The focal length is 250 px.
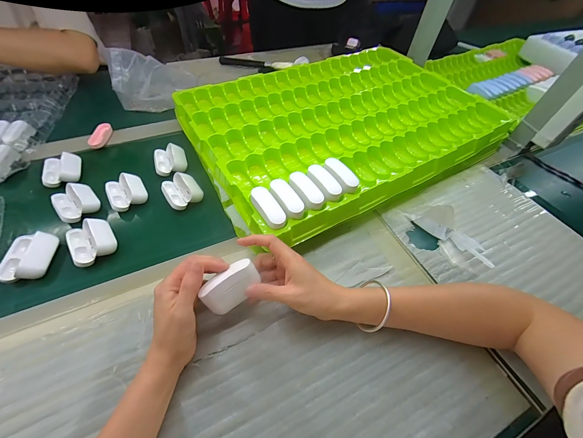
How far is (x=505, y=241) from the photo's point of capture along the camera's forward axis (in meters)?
0.401

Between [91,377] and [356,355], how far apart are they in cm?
28.7

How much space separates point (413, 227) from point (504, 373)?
207 millimetres

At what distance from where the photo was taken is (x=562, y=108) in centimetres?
44.9

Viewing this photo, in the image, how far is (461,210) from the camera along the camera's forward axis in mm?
450

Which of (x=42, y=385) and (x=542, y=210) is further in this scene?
(x=542, y=210)

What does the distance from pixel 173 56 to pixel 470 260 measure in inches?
85.69

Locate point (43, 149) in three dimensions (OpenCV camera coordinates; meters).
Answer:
(-0.467, -0.131, 0.477)

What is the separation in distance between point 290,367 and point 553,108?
0.631 m

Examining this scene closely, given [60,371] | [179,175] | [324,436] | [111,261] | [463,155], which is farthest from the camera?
[463,155]

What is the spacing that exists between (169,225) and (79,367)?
19.9 cm

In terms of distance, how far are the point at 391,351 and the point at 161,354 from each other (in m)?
0.246

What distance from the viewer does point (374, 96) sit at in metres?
0.561

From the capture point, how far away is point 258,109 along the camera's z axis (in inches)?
20.02

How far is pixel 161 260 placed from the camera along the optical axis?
0.387m

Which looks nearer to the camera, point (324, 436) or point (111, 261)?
point (324, 436)

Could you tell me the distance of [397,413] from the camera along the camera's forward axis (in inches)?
10.24

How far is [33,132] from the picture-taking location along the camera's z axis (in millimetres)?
488

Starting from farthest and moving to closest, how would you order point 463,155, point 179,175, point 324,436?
point 463,155, point 179,175, point 324,436

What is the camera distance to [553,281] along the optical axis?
0.365 meters

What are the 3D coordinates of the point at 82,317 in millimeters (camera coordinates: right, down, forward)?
(-249, 117, 302)

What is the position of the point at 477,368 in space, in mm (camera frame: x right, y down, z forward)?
(213, 172, 291)

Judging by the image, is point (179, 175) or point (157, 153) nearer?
point (179, 175)
